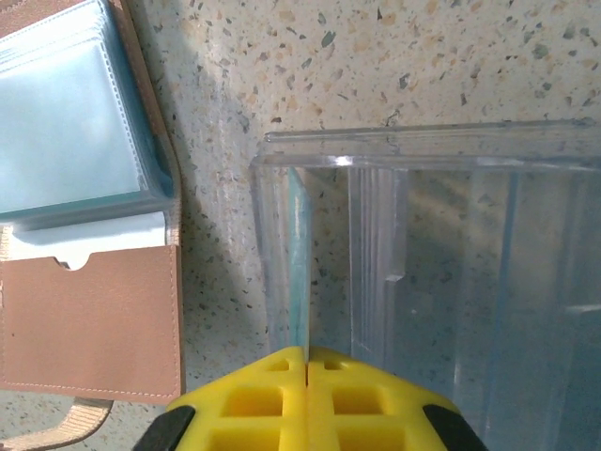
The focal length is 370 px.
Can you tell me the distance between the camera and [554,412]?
0.125 meters

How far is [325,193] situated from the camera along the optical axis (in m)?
0.126

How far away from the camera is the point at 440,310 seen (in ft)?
0.415

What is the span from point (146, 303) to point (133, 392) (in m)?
0.034

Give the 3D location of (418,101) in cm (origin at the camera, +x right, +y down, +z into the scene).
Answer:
(3.5, -3.8, 10.9)

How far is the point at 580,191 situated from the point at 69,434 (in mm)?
192

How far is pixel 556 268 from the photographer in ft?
0.365

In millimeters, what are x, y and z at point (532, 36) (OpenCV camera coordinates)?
(61, -51, 96)

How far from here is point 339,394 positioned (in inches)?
2.74

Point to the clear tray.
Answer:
(423, 158)

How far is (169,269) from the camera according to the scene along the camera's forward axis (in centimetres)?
13.6

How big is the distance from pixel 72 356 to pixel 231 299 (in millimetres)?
70

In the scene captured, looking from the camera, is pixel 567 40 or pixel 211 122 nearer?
pixel 567 40

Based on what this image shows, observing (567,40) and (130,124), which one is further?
(130,124)

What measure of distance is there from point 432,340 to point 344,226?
0.170 feet

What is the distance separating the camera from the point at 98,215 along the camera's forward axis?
5.69 inches

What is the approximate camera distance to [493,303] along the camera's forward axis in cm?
12.0

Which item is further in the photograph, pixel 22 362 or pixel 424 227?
pixel 22 362
